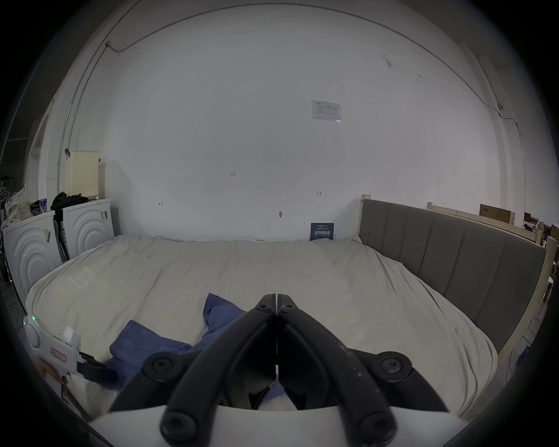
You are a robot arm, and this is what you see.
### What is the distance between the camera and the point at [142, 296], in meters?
~0.416 meters

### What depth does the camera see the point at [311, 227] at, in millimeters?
~1201 millimeters

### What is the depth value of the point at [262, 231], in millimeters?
~1198 millimeters

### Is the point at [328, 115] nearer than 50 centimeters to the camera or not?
no

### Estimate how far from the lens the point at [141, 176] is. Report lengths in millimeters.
~1076 millimeters

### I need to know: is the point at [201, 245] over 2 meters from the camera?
no

